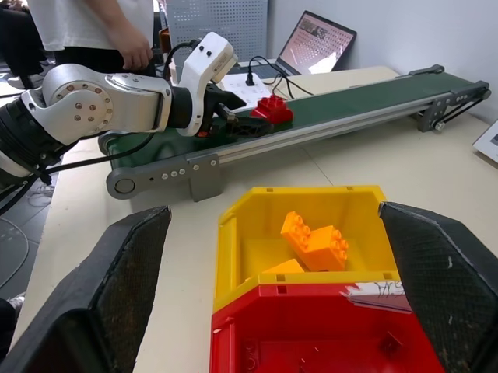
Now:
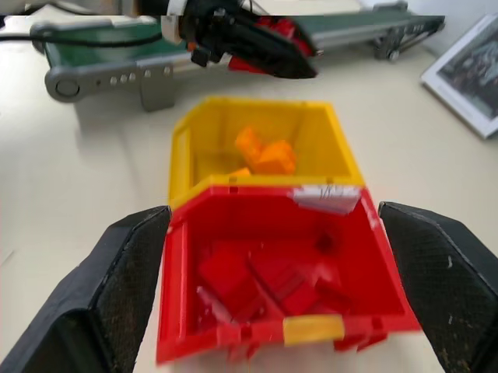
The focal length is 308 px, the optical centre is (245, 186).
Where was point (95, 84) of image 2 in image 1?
[149, 180]
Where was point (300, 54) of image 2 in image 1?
moved
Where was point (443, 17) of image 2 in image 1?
[486, 85]
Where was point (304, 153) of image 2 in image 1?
[355, 237]
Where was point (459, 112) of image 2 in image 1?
out of view
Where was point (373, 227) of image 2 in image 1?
hidden
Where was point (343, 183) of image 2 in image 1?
hidden
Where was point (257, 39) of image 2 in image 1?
moved
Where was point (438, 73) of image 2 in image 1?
[492, 140]
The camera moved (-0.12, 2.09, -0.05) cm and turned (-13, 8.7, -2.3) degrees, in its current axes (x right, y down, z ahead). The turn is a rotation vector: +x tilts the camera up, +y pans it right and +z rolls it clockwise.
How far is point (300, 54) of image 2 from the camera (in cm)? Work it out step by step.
In image 1: it moved, so can't triangulate
Depth by eye ≈ 25.4 cm
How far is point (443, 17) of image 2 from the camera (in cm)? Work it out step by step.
In image 1: (486, 85)
Lens distortion: small
Without the rotation = (486, 85) rotated by (13, -8.7, 2.3) degrees = (442, 25)
Parallax in y = 25 − 17 = 8 px, too small to triangulate
Depth by eye ≈ 62.4 cm
